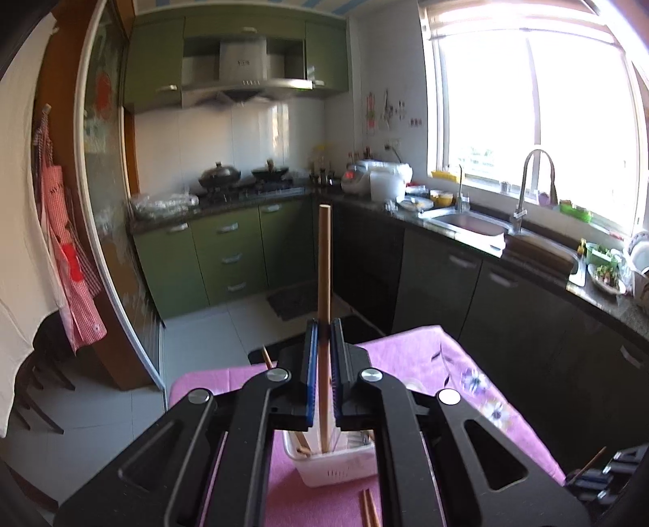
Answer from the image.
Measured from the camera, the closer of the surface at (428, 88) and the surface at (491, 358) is the surface at (491, 358).
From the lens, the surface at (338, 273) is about 1.73 meters away.
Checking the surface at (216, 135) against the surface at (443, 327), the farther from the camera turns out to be the surface at (216, 135).
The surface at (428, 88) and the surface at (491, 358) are 1.60 meters apart.
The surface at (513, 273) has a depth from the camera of 0.65 meters.
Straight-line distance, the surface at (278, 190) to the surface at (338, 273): 0.74 meters.
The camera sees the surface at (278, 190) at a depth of 1.77 meters.
